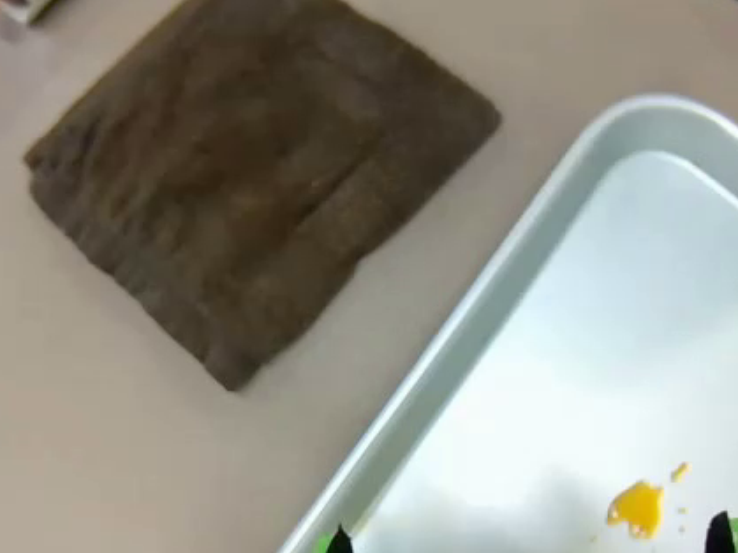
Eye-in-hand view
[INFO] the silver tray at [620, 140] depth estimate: 25.5 centimetres
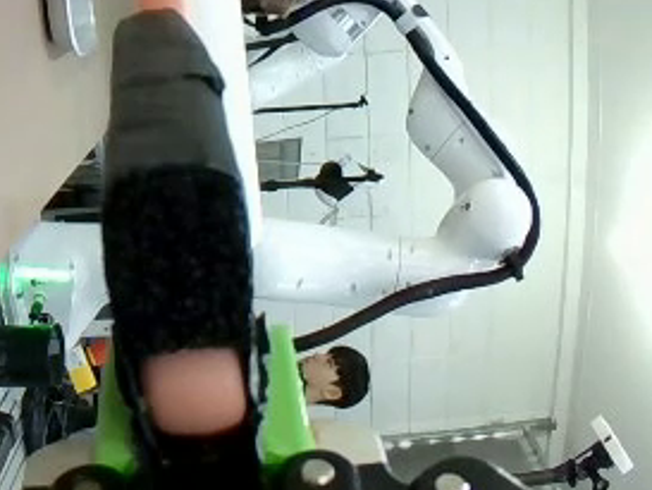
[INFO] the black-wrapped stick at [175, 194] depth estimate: 9.7 centimetres
